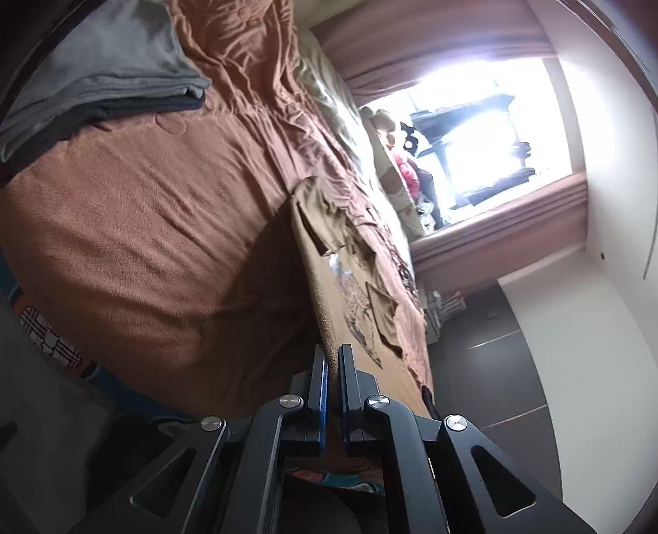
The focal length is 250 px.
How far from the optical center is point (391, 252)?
113.8 cm

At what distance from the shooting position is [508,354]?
60.58 inches

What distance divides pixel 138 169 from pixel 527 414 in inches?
81.25

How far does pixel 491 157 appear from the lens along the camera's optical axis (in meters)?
1.862

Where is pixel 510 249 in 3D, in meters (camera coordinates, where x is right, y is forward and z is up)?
(1.513, 1.711, 0.297)

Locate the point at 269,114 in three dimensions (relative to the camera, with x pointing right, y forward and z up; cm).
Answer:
(-16.4, 55.6, 46.0)

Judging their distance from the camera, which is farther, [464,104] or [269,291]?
[464,104]

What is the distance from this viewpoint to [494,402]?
136.5 centimetres

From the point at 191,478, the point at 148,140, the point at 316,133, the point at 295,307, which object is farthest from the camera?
the point at 316,133

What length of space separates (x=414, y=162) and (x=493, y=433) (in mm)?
2163

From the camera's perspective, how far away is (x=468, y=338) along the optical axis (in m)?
1.862

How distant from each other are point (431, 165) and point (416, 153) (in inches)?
9.72

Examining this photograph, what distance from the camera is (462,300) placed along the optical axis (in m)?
2.005

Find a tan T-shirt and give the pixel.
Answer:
[350,304]

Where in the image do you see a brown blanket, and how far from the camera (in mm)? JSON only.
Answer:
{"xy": [156, 230], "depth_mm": 191}

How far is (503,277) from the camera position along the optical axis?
2.029m

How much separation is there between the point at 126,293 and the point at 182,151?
0.687 ft

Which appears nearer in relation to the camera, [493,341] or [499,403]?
[499,403]

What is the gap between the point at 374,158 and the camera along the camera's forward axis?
165.6 cm
